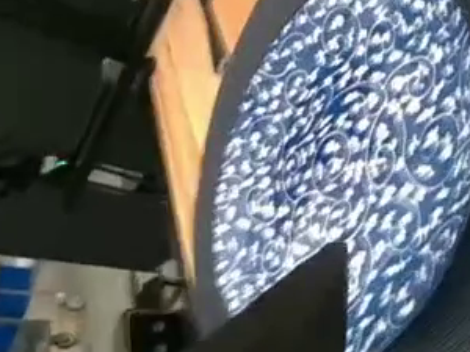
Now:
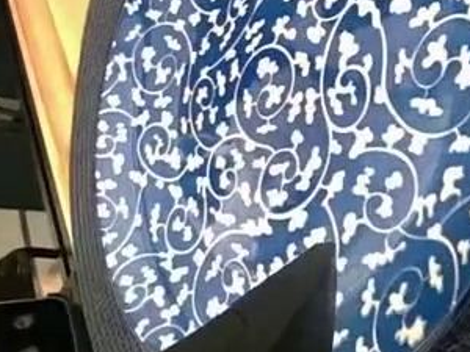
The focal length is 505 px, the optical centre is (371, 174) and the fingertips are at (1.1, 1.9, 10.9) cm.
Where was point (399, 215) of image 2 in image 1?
[408, 239]
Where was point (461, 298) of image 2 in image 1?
[437, 285]
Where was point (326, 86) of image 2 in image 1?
[369, 158]
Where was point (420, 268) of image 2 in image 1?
[417, 270]
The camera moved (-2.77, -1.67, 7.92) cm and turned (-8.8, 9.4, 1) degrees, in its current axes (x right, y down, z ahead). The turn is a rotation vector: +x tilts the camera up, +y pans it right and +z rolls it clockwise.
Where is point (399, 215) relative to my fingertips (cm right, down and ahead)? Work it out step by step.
Same point in image 1: (408, 239)
Lens distortion: small
Without the rotation = (408, 239) rotated by (8.8, -9.4, -1) degrees = (325, 161)
Disparity in x = 325 - 399 = -74 px
Pixels from centre = 325 - 371 = -46 px
Depth = (focal length * move right - pixels from centre * move ahead) / disparity = (505 * (-2.77) - (-46) * 7.92) / (-74) = (-1398.85 - (-364.32)) / (-74) = -1034.53 / (-74) = 14.0 cm
Right of the camera = (x - centre x) * depth / focal length = (399 - 371) * 14.0 / 505 = 0.8 cm
Down from the camera = (y - centre y) * depth / focal length = (215 - 174) * 14.0 / 505 = 1.1 cm
Offset = (right, down, depth) - fingertips = (0.8, 1.1, 14.0) - (1.1, 1.9, 10.9) = (-0.3, -0.8, 3.1) cm
Between the fingers? no
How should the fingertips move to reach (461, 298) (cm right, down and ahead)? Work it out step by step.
Same point in image 1: (437, 285)
Lens distortion: small
Without the rotation = (437, 285) rotated by (8.8, -9.4, -1) degrees = (354, 205)
Disparity in x = 354 - 461 = -107 px
Pixels from centre = 354 - 371 = -17 px
Depth = (focal length * move right - pixels from centre * move ahead) / disparity = (505 * (-2.77) - (-17) * 7.92) / (-107) = (-1398.85 - (-134.64)) / (-107) = -1264.21 / (-107) = 11.8 cm
Right of the camera = (x - centre x) * depth / focal length = (461 - 371) * 11.8 / 505 = 2.1 cm
Down from the camera = (y - centre y) * depth / focal length = (298 - 174) * 11.8 / 505 = 2.9 cm
Offset = (right, down, depth) - fingertips = (2.1, 2.9, 11.8) - (1.1, 1.9, 10.9) = (1.0, 1.0, 0.9) cm
Between the fingers? maybe
